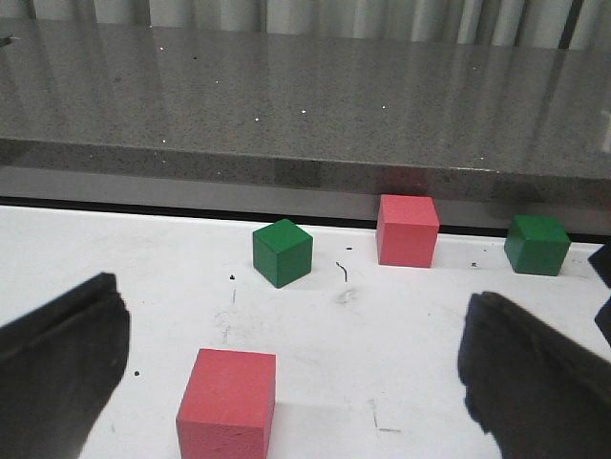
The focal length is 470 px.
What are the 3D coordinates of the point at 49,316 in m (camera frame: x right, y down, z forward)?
(-0.041, 0.017, 0.075)

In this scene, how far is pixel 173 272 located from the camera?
1.699ft

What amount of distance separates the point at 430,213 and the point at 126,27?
87.6 cm

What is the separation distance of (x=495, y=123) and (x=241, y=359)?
1.652 ft

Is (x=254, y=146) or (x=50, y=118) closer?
(x=254, y=146)

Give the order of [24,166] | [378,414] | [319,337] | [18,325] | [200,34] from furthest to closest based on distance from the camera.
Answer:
[200,34]
[24,166]
[319,337]
[378,414]
[18,325]

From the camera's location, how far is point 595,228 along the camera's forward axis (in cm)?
57.8

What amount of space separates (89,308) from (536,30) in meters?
1.188

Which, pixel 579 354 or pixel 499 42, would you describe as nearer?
pixel 579 354

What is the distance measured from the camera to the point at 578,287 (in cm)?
51.8

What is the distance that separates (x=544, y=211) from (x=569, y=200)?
2.9 centimetres

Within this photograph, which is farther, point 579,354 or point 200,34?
point 200,34

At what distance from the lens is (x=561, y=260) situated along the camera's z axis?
52.1cm

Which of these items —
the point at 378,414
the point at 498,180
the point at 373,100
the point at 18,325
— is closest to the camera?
the point at 18,325

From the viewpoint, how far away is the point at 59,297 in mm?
82

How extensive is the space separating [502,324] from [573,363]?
16 millimetres

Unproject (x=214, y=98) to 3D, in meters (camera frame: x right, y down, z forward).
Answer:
(-0.140, -0.168, 0.714)

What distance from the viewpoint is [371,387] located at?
401 mm

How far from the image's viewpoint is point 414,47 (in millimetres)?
1016

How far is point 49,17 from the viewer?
3.635ft

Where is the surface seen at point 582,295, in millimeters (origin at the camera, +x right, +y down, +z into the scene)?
(297, 93, 508)

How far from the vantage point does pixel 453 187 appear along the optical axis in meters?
0.561
